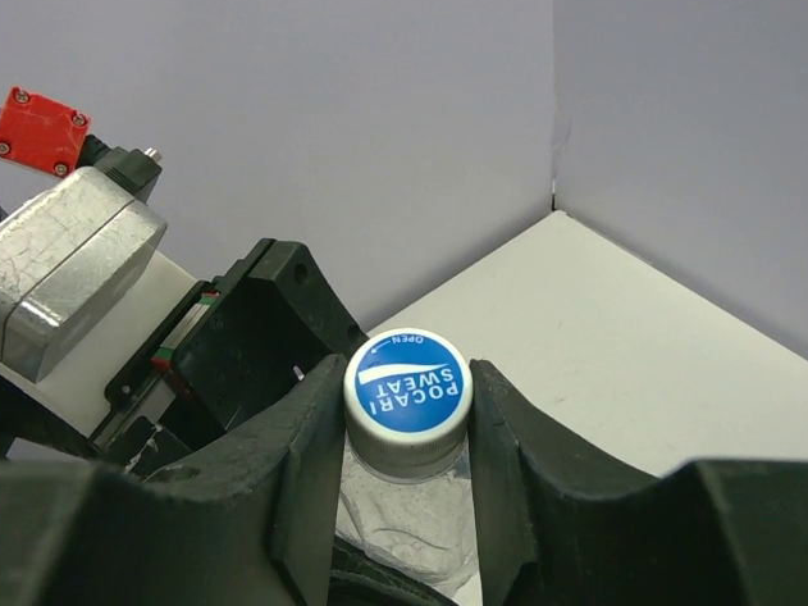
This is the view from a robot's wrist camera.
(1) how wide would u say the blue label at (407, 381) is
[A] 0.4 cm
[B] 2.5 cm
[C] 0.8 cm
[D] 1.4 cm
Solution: [B] 2.5 cm
